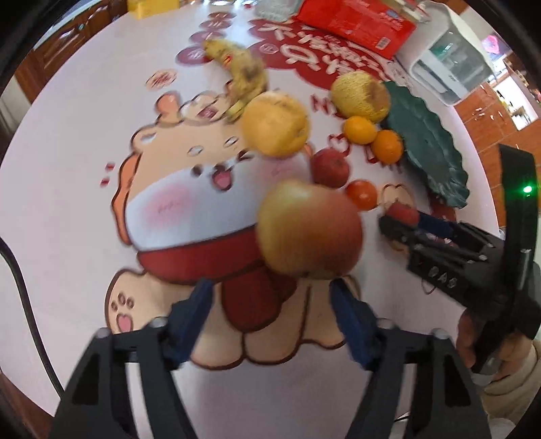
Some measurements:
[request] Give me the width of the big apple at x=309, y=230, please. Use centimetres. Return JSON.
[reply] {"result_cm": 6.1}
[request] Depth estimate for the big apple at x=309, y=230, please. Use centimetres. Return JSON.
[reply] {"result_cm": 10.1}
